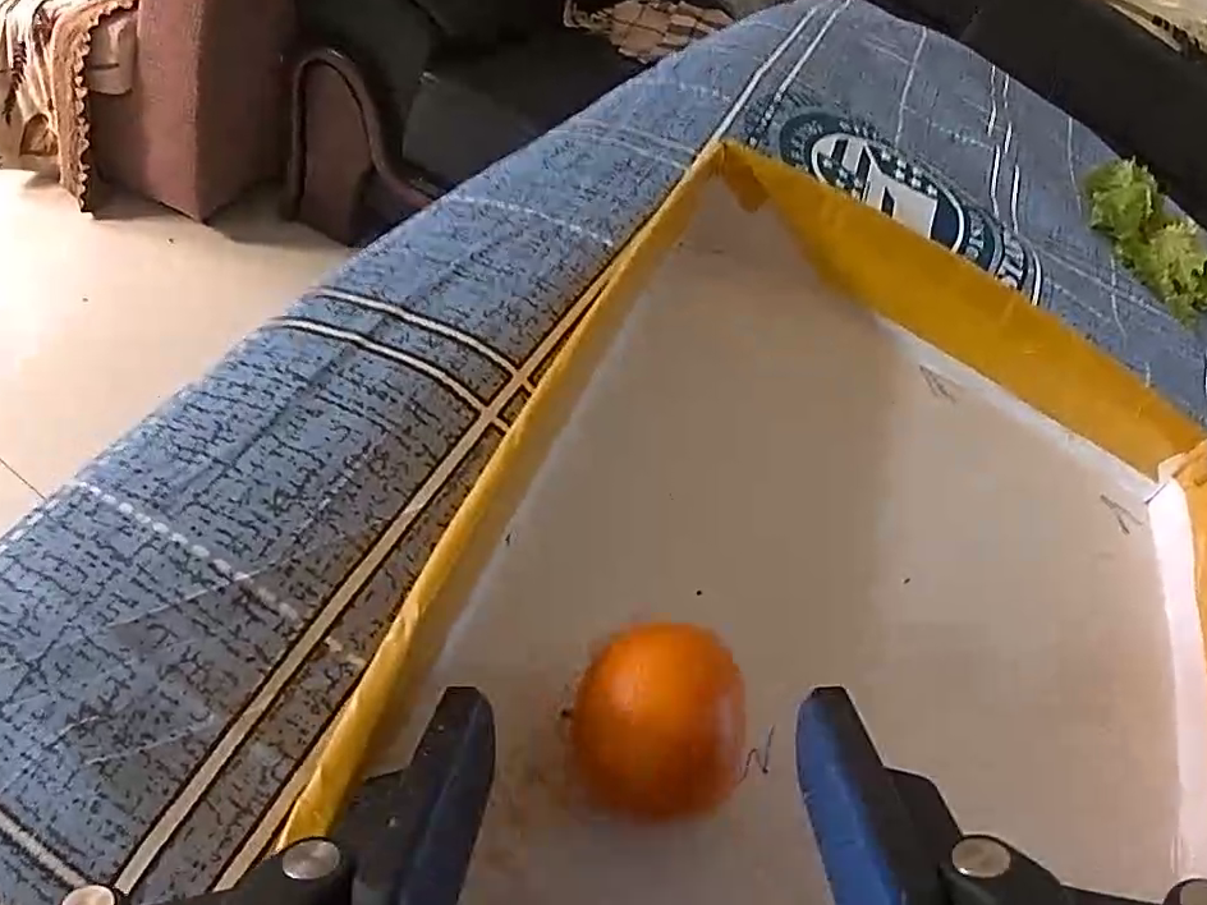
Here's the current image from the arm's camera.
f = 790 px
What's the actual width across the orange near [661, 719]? 33mm
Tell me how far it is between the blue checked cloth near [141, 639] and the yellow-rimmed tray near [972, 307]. 271mm
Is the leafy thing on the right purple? No, the leafy thing on the right is green.
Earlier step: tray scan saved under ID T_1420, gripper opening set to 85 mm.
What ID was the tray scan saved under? The tray scan was saved under ID T_1420.
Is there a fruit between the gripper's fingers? Yes, a round fruit sits between the gripper's fingers.
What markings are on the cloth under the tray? It has pale crossing stripes, dark script-like marks and a round printed emblem.
